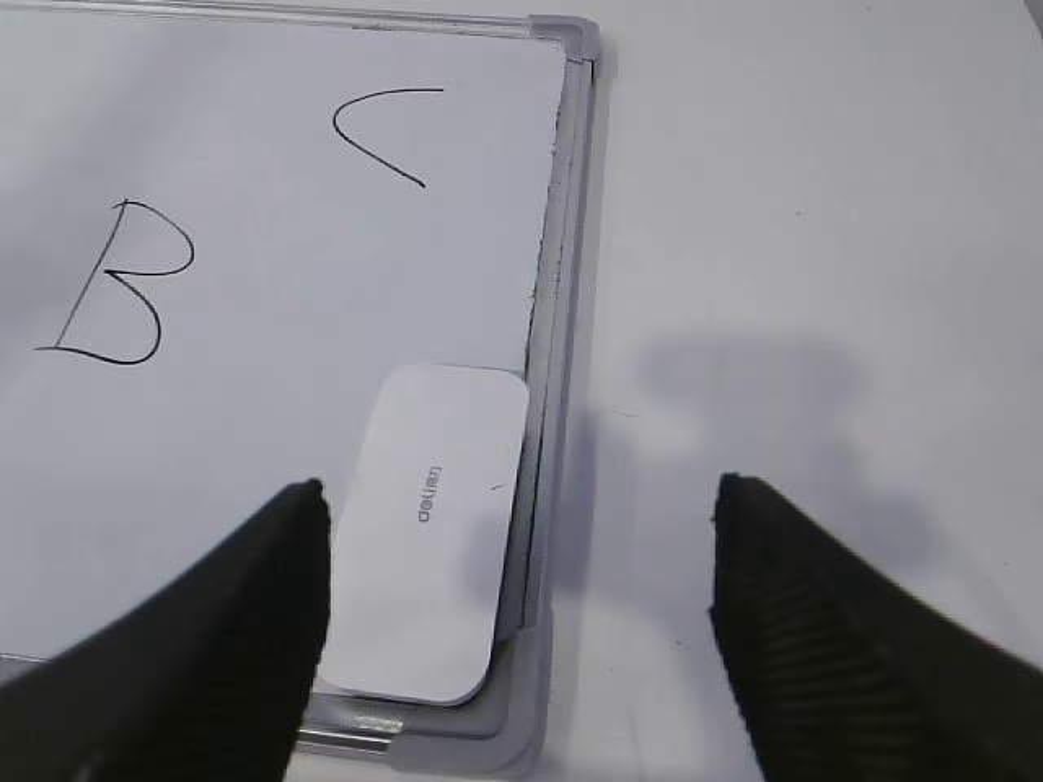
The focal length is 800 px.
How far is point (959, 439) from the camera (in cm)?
35.2
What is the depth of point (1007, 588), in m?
0.313
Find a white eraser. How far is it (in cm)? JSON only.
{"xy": [427, 525], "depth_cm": 28.5}
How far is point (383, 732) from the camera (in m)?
0.268
